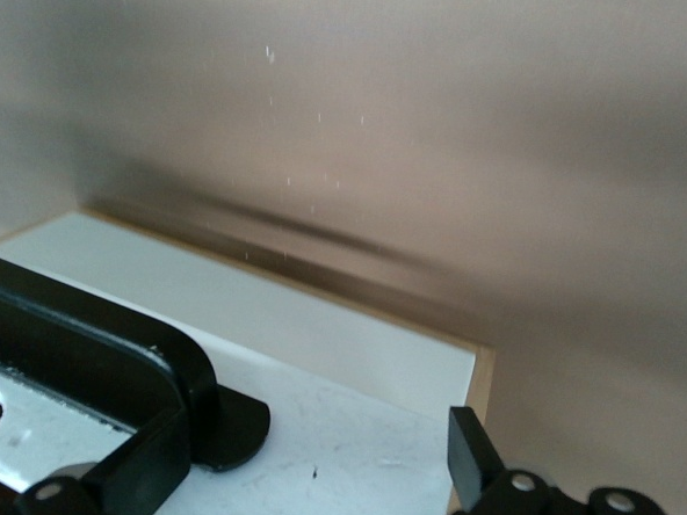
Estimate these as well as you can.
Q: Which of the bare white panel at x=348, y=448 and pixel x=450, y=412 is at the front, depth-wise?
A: Pretty sure it's pixel x=450, y=412.
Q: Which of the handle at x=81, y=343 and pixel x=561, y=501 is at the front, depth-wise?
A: Pretty sure it's pixel x=561, y=501.
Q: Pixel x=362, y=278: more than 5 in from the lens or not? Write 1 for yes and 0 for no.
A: 1
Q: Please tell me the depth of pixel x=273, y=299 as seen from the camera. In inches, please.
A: I'd estimate 11.7 in.
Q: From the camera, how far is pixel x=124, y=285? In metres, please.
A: About 0.295 m.
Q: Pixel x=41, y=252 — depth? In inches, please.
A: 12.4 in, roughly.
